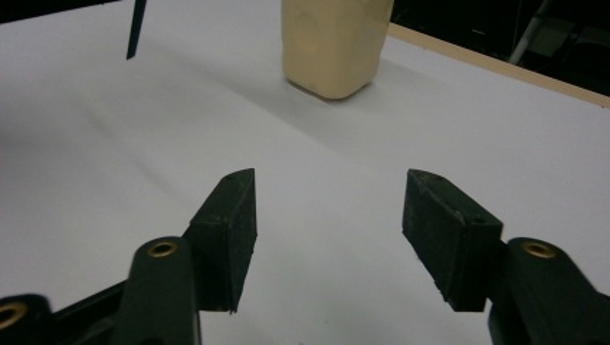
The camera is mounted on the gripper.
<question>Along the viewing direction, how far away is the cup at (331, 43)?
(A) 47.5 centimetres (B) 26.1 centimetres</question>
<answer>(B)</answer>
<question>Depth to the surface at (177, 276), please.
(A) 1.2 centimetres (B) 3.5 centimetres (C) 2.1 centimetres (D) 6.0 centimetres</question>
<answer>(D)</answer>
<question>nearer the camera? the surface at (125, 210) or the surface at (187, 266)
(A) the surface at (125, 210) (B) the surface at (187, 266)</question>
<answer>(B)</answer>
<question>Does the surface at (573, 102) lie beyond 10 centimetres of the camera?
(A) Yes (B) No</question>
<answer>(A)</answer>
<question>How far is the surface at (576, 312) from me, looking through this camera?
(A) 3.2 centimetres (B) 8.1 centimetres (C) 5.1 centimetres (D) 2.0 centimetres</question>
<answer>(C)</answer>
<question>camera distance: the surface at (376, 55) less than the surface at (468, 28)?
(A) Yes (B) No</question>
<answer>(A)</answer>
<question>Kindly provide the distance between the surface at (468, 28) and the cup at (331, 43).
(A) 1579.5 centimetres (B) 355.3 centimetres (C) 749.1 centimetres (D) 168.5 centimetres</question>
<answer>(D)</answer>
